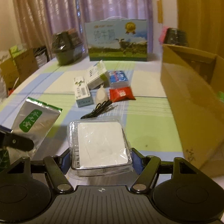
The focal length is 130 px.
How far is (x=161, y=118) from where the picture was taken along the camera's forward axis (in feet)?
0.895

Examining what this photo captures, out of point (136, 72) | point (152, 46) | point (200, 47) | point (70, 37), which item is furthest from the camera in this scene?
point (152, 46)

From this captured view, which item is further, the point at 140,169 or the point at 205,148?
the point at 205,148

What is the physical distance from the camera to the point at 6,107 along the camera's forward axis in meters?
0.354

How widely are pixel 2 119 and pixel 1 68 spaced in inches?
40.68

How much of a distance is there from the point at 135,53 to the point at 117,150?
1.670 ft

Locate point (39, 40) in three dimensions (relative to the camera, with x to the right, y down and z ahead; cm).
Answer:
(-97.8, -101.3, 139.3)

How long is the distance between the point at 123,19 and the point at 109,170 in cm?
54.0

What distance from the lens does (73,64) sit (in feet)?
1.883

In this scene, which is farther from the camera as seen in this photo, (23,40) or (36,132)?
(23,40)

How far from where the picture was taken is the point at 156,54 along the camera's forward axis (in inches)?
24.89

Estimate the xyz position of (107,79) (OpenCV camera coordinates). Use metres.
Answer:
(-0.012, -0.094, 0.366)

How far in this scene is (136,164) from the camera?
10.6 cm

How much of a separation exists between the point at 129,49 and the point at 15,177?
575 mm

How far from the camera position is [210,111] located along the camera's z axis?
0.396ft

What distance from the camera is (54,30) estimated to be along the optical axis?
4.144 feet

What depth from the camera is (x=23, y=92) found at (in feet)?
1.362

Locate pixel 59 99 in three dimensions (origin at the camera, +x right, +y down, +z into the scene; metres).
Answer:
(-0.155, -0.040, 0.357)

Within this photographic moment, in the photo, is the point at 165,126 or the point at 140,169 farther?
the point at 165,126

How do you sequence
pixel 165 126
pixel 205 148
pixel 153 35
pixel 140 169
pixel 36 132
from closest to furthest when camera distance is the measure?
pixel 140 169 < pixel 205 148 < pixel 36 132 < pixel 165 126 < pixel 153 35

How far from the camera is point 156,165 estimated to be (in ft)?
0.263

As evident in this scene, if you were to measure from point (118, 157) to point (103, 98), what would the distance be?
8.52 inches

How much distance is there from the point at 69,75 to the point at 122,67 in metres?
0.212
